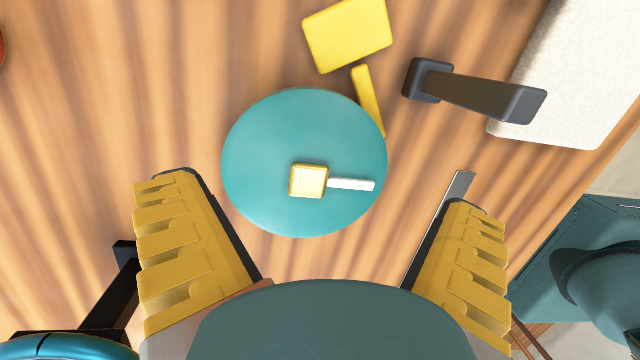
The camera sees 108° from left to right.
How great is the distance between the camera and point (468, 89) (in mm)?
157

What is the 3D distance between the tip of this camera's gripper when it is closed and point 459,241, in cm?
5.9

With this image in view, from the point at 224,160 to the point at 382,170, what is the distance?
0.15 meters

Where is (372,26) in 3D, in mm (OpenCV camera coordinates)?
(44, -128, 198)

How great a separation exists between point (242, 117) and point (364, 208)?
0.15 metres

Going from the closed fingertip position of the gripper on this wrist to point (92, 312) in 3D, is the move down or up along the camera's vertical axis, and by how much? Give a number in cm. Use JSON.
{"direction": "down", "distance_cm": 11.2}

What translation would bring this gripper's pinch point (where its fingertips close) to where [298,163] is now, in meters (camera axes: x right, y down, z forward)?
(-0.021, -0.029, 0.092)

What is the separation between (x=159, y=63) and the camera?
0.20m

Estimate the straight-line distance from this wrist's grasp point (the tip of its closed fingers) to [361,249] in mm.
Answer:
246

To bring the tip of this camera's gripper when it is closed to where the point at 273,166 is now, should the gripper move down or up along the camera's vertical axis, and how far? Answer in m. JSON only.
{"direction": "up", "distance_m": 0.027}

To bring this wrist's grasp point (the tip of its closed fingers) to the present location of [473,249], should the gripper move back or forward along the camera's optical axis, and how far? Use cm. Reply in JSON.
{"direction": "back", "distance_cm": 3.5}

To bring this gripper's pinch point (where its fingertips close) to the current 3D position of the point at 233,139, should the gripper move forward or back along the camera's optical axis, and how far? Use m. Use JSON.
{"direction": "forward", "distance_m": 0.083}

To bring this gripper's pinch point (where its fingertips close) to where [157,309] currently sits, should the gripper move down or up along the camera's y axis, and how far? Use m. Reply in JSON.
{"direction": "down", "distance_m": 0.017}

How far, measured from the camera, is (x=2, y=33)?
178 mm

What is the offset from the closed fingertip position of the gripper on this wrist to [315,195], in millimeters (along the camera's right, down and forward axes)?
(-6, 1, 108)

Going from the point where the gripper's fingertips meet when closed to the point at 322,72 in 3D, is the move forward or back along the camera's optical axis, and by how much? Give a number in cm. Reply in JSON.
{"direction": "forward", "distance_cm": 9.3}

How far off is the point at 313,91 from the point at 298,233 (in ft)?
0.49

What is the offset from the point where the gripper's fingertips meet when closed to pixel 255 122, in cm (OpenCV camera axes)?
(-5.5, -6.2, 7.7)

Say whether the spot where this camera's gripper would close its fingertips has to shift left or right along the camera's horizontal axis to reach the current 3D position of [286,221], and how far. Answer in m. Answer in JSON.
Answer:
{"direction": "left", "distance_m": 0.037}

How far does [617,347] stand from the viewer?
87.98 inches
